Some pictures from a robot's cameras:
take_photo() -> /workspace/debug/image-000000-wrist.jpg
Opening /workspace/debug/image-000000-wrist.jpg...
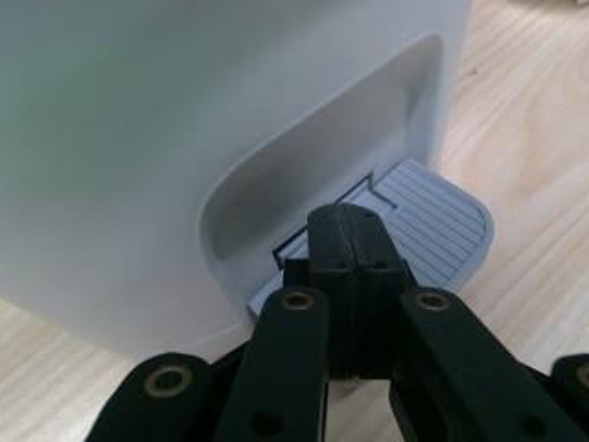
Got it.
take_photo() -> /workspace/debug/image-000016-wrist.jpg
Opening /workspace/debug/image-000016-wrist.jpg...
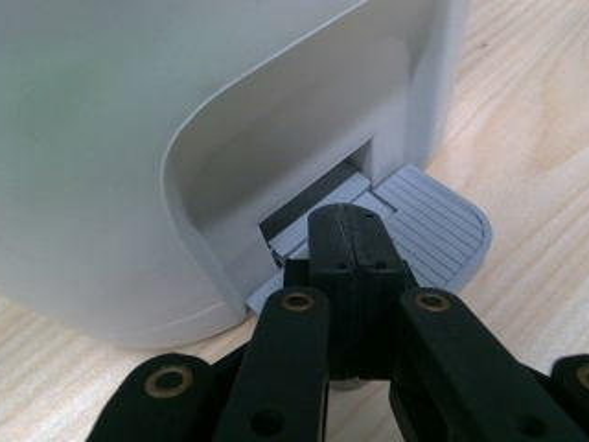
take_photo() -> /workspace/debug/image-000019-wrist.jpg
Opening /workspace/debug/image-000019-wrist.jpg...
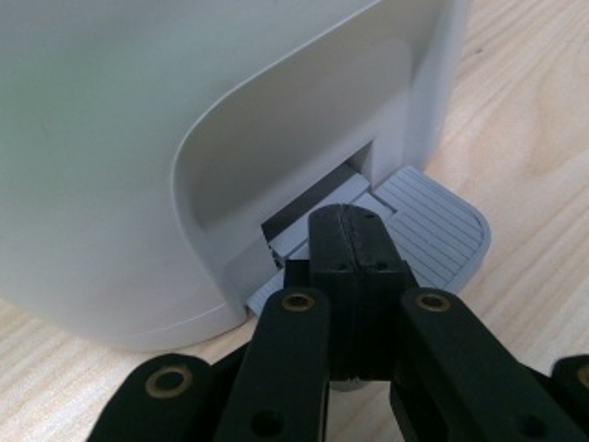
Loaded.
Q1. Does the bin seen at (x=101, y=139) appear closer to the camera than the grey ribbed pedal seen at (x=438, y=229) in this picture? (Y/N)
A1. Y

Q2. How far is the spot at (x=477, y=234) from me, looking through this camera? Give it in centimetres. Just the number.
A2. 11.5

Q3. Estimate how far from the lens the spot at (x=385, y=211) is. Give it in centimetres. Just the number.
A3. 12.4

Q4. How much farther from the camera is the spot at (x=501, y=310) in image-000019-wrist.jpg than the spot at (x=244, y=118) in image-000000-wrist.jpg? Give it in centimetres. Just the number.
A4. 4.2

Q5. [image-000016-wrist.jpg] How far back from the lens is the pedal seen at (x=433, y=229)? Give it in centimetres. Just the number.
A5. 11.6

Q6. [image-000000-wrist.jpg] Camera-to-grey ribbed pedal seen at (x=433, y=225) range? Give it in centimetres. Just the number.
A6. 10.3

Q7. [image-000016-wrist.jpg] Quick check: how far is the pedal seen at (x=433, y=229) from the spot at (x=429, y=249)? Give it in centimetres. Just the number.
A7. 0.7

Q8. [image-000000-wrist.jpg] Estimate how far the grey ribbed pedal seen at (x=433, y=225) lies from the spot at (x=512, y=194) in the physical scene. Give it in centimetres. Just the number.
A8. 6.6

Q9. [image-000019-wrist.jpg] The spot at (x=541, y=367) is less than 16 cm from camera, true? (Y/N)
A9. Y

